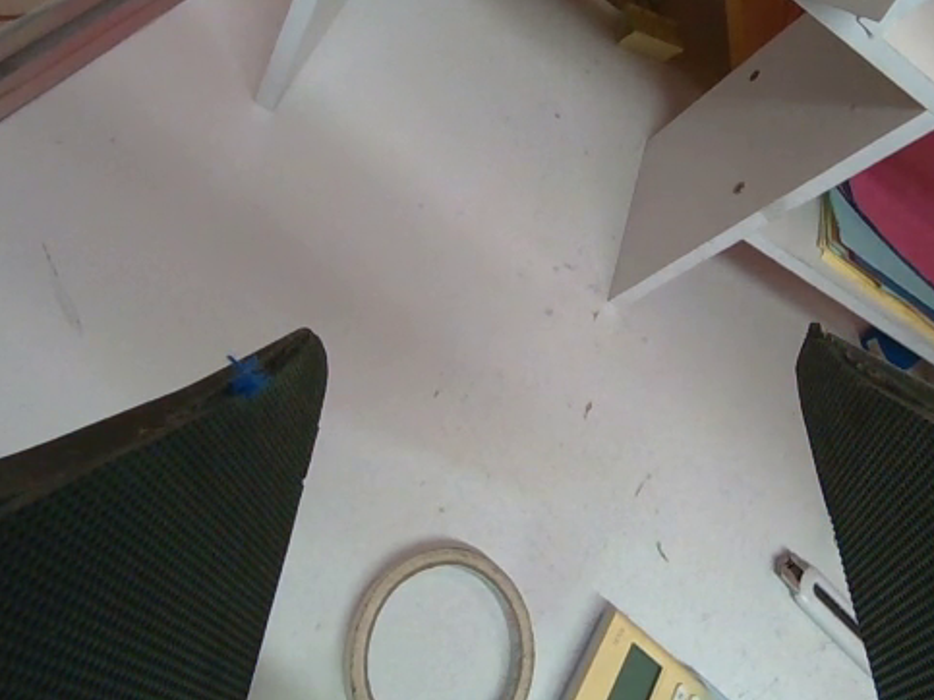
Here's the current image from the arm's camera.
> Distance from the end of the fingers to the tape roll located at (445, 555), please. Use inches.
10.4
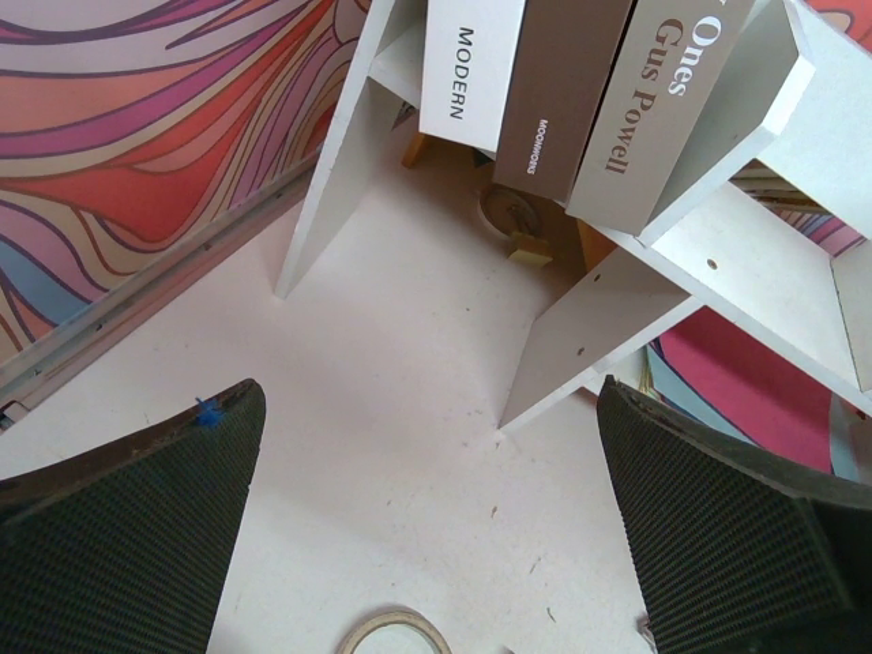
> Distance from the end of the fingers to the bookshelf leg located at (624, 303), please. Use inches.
12.1
